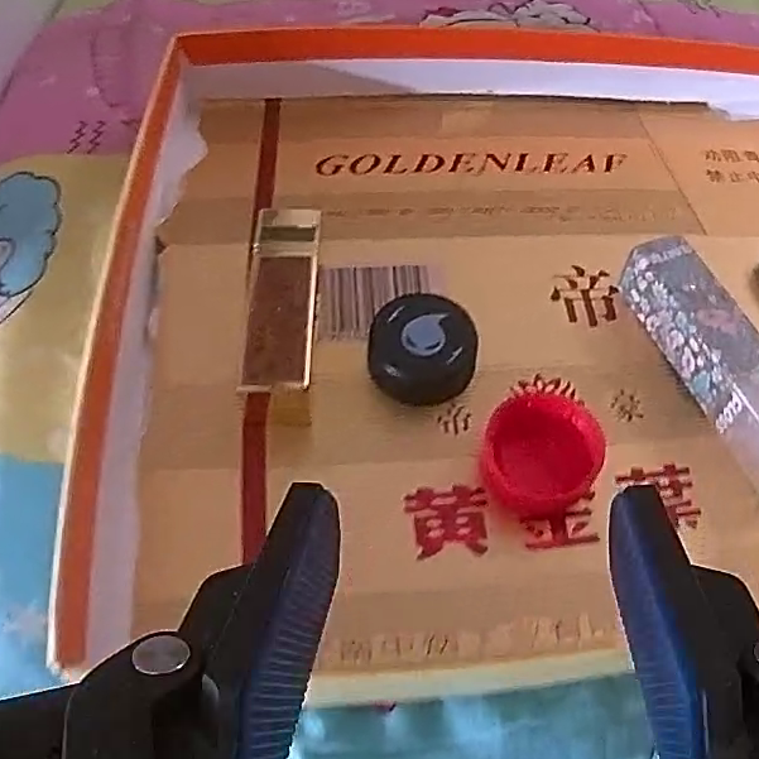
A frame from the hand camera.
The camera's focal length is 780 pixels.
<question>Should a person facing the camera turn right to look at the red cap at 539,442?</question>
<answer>No</answer>
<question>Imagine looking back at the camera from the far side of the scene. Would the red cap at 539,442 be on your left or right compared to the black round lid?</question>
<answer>Left</answer>
